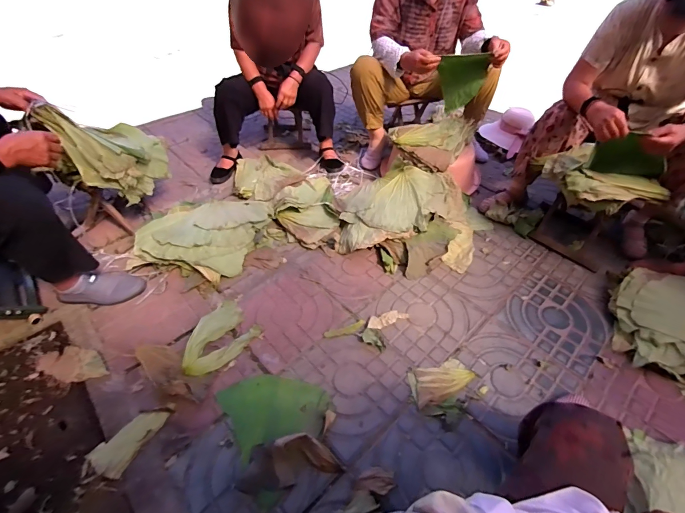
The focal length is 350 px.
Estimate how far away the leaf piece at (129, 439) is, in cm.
87.7
